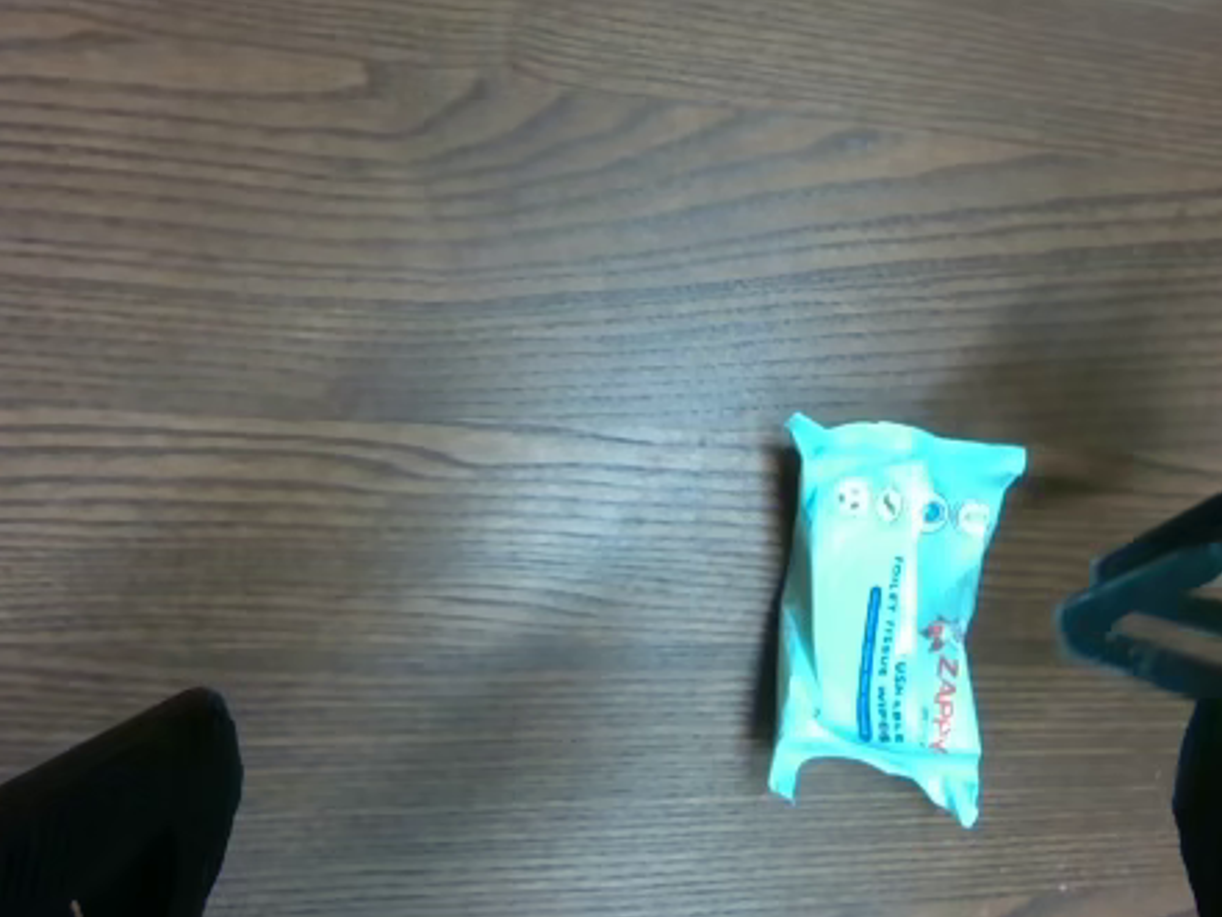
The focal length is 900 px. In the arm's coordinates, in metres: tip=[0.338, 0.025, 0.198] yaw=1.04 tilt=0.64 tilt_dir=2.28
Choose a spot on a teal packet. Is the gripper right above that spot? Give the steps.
Teal packet: at (901, 488)
Where the gripper would land: (541, 617)
Error right in the image ≈ 0.111 m
Error up in the image ≈ 0.042 m
Image right, in the arm's axes = (cos(yaw), sin(yaw)) = (cos(1.04), sin(1.04)) = (0.506, 0.862)
Image up, in the arm's axes = (-sin(yaw), cos(yaw)) = (-0.862, 0.506)
Move = error right * image right + error up * image up = 0.111 * (0.506, 0.862) + 0.042 * (-0.862, 0.506) = (0.020, 0.117) m
Target = tip + move = (0.338, 0.025) + (0.020, 0.117) = (0.358, 0.142) m
Distance to move = sqrt(0.020^2 + 0.117^2) = 0.119 m
Lined up (within 0.02 m)? 0.119 >= 0.02, so no
